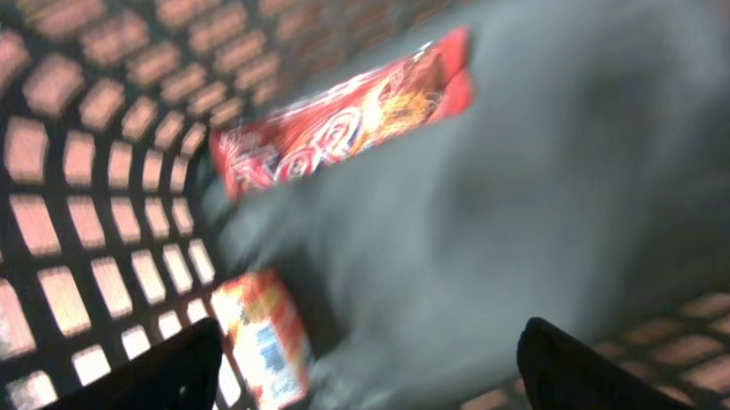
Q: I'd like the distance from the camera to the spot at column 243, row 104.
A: ~238 mm
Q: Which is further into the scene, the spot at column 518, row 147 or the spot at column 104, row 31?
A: the spot at column 518, row 147
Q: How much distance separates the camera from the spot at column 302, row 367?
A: ~220 mm
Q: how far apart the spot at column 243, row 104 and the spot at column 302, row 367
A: ~165 mm
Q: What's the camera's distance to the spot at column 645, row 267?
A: ~237 mm
